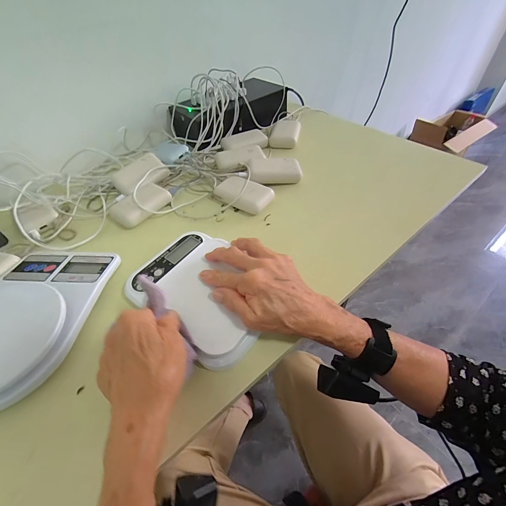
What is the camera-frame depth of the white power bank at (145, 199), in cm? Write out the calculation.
Edges: (115, 221), (164, 188)
Real size across the view ~ 11.0 cm
Apparent size = sqrt((164 - 115)**2 + (221 - 188)**2) = 59 px
Focal length ~ 260 px
Distance = focal length * real size / apparent size = 260 * 11.0 / 59 = 48.5 cm
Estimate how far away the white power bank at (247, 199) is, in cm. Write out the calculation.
Edges: (217, 185), (268, 204)
Real size across the view ~ 10.0 cm
Apparent size = sqrt((268 - 217)**2 + (204 - 185)**2) = 54 px
Distance = focal length * real size / apparent size = 260 * 10.0 / 54 = 48.1 cm
